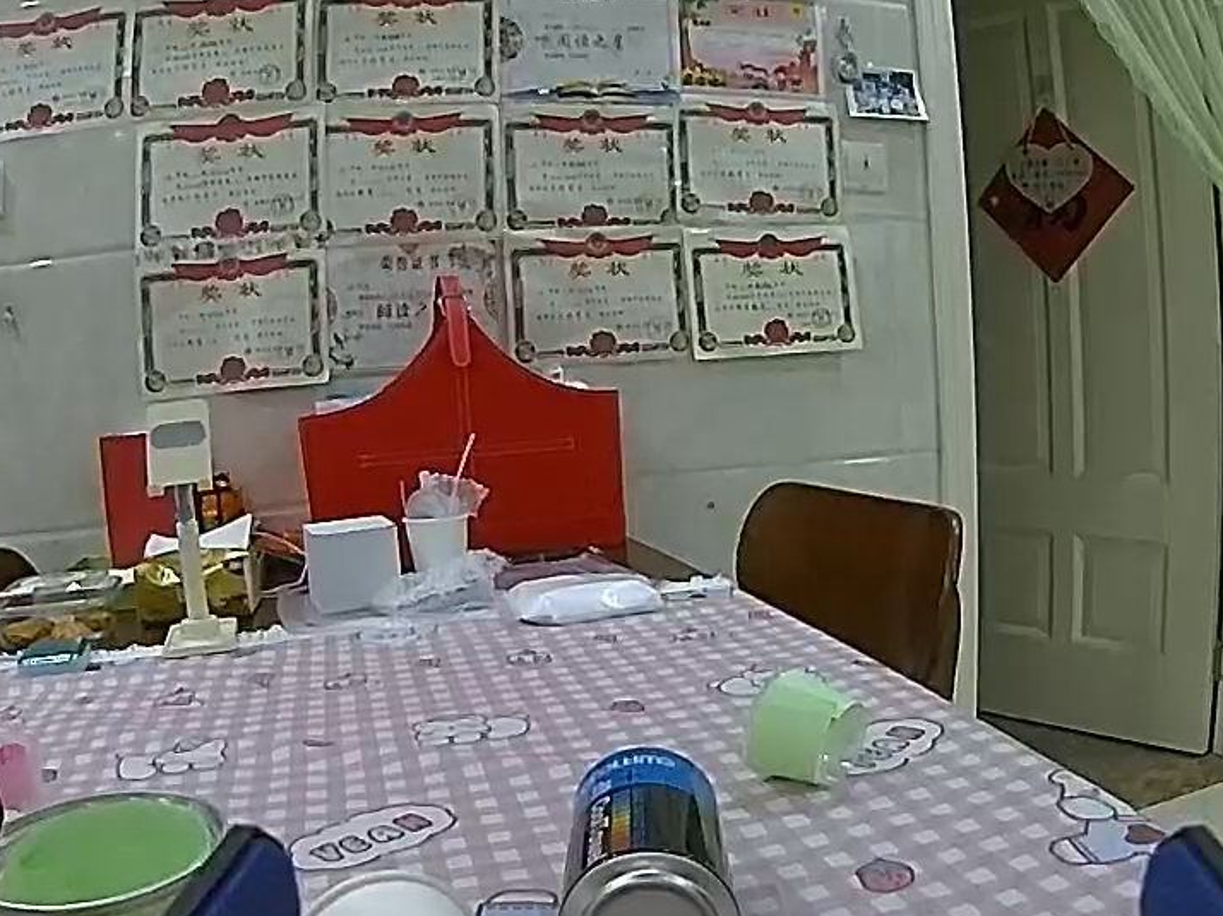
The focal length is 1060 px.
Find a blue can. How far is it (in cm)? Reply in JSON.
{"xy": [650, 915], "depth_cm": 35.4}
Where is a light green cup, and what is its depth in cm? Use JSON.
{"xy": [79, 875], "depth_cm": 22.1}
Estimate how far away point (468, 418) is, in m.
1.287
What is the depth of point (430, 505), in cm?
111.9
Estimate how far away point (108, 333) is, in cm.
130.5
